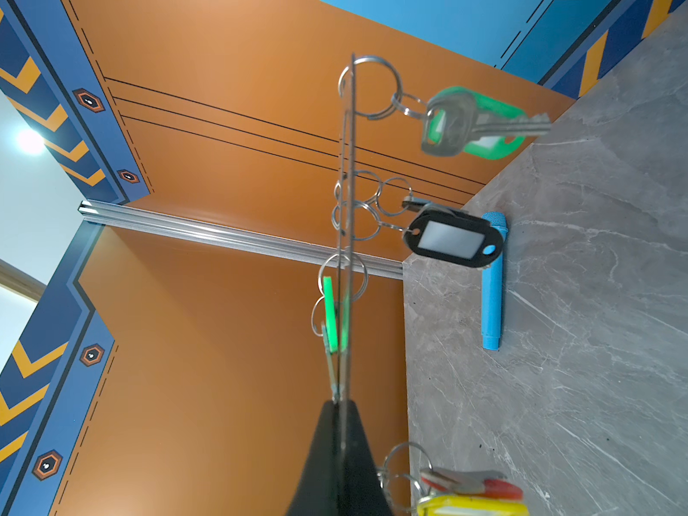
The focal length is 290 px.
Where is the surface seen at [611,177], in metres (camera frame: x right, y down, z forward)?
(0.355, -0.100, 0.389)

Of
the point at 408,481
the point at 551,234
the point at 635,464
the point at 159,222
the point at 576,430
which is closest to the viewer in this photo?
the point at 635,464

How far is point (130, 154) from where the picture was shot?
61.2cm

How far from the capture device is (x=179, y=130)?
1.817 ft

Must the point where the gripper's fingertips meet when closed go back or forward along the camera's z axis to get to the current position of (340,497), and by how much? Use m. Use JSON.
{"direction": "back", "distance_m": 0.031}

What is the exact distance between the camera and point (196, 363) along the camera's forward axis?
72.4cm

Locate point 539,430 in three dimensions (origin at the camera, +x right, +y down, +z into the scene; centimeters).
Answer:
(28.3, 23.4, 43.2)

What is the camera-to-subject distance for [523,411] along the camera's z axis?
1.514 feet

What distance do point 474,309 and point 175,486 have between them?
2.378ft

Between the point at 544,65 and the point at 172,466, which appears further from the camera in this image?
the point at 172,466

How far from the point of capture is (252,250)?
871 mm

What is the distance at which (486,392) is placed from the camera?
1.765ft

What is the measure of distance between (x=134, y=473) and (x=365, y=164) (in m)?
0.780

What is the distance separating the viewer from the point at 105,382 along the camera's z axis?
0.656m

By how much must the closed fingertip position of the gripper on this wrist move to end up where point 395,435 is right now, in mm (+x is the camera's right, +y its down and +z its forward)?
(140, 394, 693)

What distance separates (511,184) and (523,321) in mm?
241

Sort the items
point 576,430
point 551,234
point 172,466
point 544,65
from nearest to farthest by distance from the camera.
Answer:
point 576,430 < point 544,65 < point 551,234 < point 172,466

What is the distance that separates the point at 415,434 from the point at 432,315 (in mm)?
279

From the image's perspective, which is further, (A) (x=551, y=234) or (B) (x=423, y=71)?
(A) (x=551, y=234)

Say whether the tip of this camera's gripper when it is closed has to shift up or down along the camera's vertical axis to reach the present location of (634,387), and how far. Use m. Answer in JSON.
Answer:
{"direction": "down", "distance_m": 0.088}

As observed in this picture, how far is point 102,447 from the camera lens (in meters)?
0.613

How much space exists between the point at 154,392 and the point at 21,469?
0.239 m

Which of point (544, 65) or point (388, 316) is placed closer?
point (544, 65)

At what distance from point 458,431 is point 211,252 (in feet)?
2.444

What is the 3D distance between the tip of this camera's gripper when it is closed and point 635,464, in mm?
422

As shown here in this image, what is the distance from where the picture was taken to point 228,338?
2.512 ft

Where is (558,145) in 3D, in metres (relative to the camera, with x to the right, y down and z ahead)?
(0.349, -0.173, 0.474)
